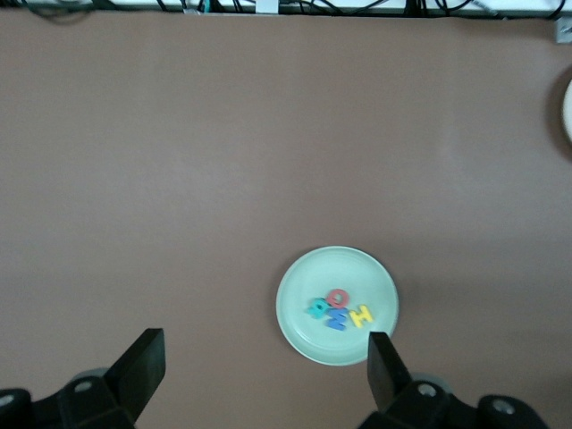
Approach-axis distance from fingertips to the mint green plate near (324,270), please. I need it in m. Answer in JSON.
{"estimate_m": 0.424}
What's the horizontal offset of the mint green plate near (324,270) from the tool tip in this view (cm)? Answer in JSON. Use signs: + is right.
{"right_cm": 7.1}
